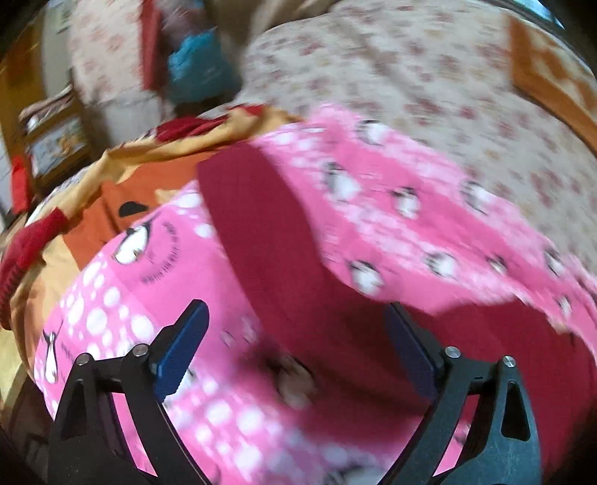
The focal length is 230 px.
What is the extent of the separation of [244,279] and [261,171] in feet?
0.357

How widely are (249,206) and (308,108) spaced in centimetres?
29.9

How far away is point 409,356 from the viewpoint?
79mm

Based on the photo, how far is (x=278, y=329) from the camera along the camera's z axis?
0.146 metres

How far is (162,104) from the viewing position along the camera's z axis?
66.7 centimetres

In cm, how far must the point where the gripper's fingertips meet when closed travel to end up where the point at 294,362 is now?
7.2

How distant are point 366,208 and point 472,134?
0.776ft

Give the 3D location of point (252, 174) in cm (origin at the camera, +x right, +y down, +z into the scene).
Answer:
(-4.0, -6.6, 20.4)

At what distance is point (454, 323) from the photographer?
0.181 m

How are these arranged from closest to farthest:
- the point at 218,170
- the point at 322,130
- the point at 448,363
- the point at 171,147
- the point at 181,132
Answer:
the point at 448,363, the point at 218,170, the point at 171,147, the point at 181,132, the point at 322,130

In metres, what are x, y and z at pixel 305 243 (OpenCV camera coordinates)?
(0.008, -0.001, 0.205)

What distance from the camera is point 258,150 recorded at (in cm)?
22.5

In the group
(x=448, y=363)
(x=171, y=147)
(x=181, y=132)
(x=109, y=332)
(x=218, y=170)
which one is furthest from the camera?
(x=181, y=132)

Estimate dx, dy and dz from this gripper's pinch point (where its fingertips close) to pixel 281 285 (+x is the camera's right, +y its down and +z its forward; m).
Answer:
(-0.010, -0.005, 0.038)

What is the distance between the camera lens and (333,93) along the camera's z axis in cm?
34.6

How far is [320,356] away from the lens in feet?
0.477

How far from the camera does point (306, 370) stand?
165mm

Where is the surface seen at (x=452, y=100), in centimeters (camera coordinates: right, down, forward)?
(25.8, -23.8, 25.6)

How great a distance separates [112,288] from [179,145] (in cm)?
18.8

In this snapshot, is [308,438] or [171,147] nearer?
[308,438]

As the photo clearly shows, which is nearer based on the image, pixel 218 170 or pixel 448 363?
pixel 448 363

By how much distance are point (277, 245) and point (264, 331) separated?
71 millimetres

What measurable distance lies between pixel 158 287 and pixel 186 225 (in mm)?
54

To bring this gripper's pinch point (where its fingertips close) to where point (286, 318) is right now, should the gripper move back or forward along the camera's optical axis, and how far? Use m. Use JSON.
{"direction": "forward", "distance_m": 0.023}

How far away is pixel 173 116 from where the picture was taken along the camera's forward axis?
70.9cm

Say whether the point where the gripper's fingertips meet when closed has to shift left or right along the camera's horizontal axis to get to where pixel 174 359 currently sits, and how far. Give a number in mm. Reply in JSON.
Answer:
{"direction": "left", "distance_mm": 47}

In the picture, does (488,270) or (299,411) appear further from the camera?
(488,270)
